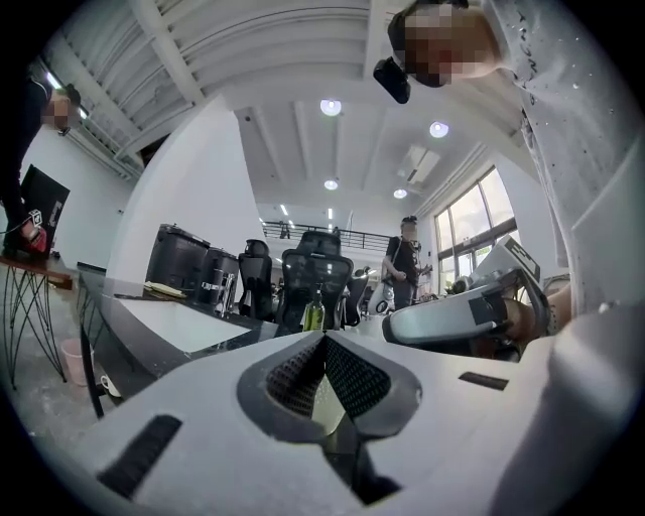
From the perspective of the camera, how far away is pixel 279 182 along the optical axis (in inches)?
254.53

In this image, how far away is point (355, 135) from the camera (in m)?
4.08

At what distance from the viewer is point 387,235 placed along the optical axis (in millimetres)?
6969

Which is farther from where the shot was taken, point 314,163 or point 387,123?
point 314,163

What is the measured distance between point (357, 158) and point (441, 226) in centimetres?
456.6

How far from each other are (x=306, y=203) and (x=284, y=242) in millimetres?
2115

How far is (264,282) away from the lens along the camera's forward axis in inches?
57.75

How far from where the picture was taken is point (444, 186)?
14.068 feet

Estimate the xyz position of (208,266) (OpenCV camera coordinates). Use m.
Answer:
(-1.640, 0.139, 1.857)

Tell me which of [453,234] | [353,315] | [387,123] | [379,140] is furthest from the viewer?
[453,234]

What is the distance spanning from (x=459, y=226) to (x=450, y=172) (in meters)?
2.10

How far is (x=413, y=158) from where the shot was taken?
422.0 cm

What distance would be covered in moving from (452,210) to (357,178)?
4134 millimetres

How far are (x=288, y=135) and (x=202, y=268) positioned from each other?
17.246 feet

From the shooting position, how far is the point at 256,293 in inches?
57.90

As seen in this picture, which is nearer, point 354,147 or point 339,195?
point 354,147

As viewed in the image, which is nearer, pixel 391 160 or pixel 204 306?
pixel 204 306

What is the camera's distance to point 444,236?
5436 millimetres

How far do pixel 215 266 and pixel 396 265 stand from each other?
8.010 ft

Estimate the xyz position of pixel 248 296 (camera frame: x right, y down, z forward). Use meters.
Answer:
(-0.789, 0.420, 1.474)

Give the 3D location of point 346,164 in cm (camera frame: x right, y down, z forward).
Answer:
(85.6, -353.0, 527.9)

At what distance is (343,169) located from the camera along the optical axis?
218.36 inches

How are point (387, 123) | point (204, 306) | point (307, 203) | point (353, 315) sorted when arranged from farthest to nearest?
point (307, 203) → point (387, 123) → point (353, 315) → point (204, 306)
